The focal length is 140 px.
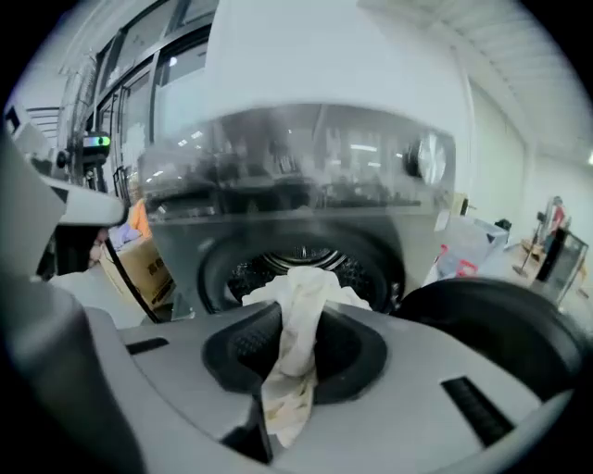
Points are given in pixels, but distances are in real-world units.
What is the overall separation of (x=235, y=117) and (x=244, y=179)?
0.269 ft

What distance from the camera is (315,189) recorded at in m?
0.17

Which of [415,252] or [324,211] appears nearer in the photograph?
[324,211]

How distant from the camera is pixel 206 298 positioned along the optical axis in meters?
0.26

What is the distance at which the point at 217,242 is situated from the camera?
0.21 meters

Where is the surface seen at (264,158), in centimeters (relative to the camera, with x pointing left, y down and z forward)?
(4.4, -9.2, 16.0)

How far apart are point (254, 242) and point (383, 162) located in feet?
0.71

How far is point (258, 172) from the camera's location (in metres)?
0.17

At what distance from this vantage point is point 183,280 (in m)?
0.24

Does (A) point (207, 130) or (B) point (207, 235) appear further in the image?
(B) point (207, 235)

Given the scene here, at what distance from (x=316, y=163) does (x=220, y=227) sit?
0.535ft

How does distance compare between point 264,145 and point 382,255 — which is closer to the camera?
point 264,145

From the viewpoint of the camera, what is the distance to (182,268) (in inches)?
8.90

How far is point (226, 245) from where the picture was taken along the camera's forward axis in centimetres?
21.3

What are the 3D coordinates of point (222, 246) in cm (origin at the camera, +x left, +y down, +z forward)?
(12.6, 2.3, 21.4)

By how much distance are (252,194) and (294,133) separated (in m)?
0.09

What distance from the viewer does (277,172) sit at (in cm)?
16.6
